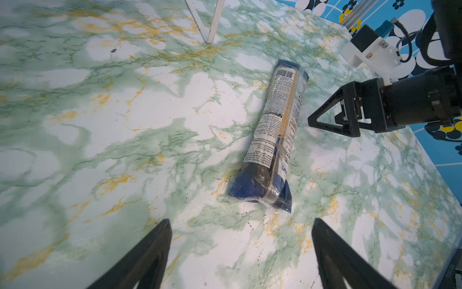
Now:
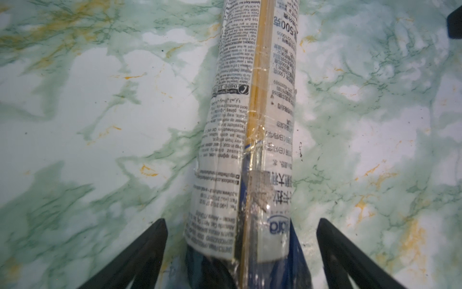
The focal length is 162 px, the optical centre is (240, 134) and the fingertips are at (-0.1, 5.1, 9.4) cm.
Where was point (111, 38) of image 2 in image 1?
[210, 70]
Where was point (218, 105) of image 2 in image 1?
[269, 117]
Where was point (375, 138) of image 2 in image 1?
[321, 155]
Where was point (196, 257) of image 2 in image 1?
[254, 165]
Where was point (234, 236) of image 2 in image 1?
[271, 162]
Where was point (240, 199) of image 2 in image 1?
[274, 151]
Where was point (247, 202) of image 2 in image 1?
[276, 153]
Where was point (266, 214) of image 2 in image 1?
[281, 162]
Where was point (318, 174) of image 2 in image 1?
[295, 162]
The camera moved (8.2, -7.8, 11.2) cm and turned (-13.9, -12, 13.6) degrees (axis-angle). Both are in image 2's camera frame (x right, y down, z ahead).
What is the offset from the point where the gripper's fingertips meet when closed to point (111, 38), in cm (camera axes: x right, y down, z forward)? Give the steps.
Match in image 1: (210, 70)
Lens distortion: small
Without the rotation = (210, 70) rotated by (13.9, 12, -13.6) degrees = (222, 28)
Disparity in x = 222 - 111 = 111 px
Pixels from centre = 222 - 240 = -18 px
Depth = (focal length * move right - pixels from centre * move ahead) / disparity = (162 * 8.2 - (-18) * 11.2) / 111 = (1328.4 - (-201.6)) / 111 = 1530 / 111 = 13.8 cm
Right of the camera ~ -11.1 cm
Down from the camera ~ -7.7 cm
Offset = (right, down, depth) - fingertips = (-11.1, -7.7, 13.8) - (-0.1, 5.1, 9.4) = (-11.0, -12.8, 4.4) cm
Between the fingers? no
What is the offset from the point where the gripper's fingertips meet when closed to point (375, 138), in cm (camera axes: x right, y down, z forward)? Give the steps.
Match in image 1: (321, 155)
Lens distortion: small
Without the rotation = (321, 155) rotated by (13.9, 12, -13.6) degrees = (369, 89)
Disparity in y = 89 - 138 = -49 px
Pixels from centre = 89 - 134 = -45 px
Depth = (focal length * move down - pixels from centre * move ahead) / disparity = (162 * (-7.8) - (-45) * 11.2) / (-49) = (-1263.6 - (-504)) / (-49) = -759.6 / (-49) = 15.5 cm
Right of the camera = (x - centre x) * depth / focal length = (375 - 240) * 15.5 / 162 = 12.9 cm
Down from the camera = (y - centre y) * depth / focal length = (138 - 134) * 15.5 / 162 = 0.4 cm
Offset = (right, down, depth) - fingertips = (12.9, 0.4, 15.5) - (-0.1, 5.1, 9.4) = (13.0, -4.7, 6.1) cm
Between the fingers? no
